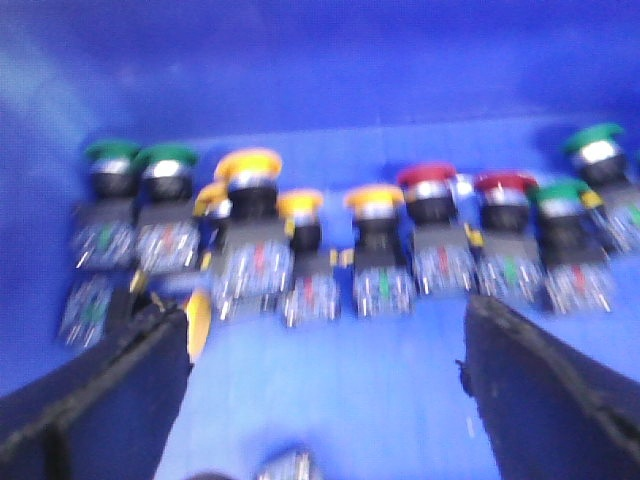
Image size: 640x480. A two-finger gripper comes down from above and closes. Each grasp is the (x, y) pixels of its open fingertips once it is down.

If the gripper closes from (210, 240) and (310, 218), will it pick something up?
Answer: Yes

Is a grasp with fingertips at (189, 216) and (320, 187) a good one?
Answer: Yes

